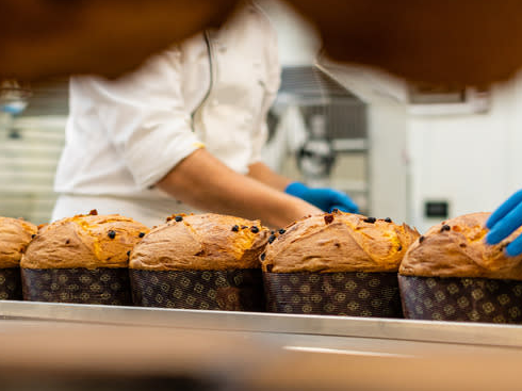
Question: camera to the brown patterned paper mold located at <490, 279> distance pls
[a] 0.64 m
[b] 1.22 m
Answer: [b] 1.22 m

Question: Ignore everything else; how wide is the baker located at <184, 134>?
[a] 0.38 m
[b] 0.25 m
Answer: [a] 0.38 m

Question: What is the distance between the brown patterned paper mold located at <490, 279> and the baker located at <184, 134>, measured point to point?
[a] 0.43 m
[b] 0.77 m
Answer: [b] 0.77 m

